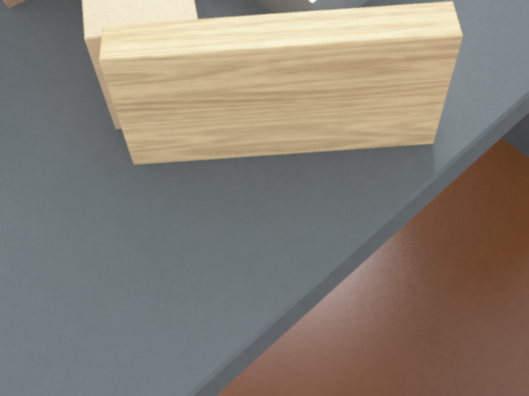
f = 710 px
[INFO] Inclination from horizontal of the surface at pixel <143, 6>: 0°
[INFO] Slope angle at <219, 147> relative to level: 90°
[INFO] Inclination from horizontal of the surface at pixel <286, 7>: 90°
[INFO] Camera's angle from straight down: 32°
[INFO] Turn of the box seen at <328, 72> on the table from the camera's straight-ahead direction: 90°
